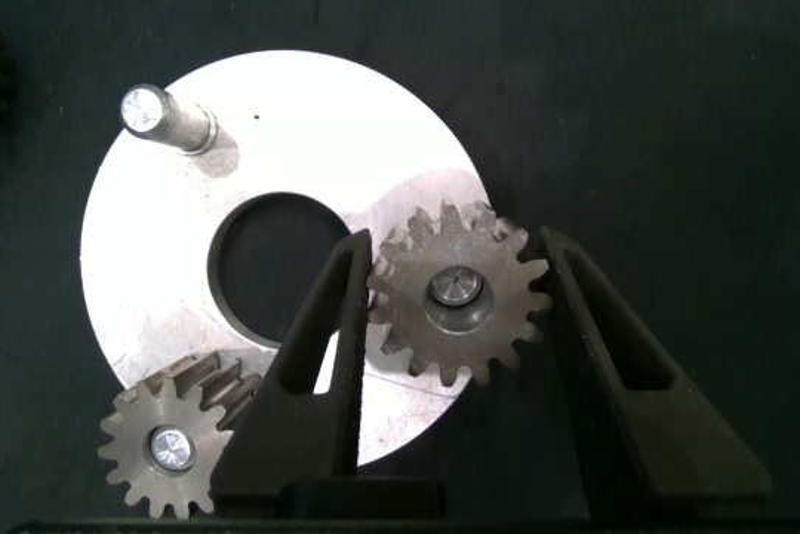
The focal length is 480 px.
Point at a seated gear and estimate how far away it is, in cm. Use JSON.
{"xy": [171, 444], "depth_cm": 13.7}
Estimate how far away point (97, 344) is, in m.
0.173
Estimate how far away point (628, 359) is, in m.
0.089
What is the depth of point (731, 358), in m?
0.157
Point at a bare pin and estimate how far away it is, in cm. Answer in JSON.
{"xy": [163, 114], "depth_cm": 13.2}
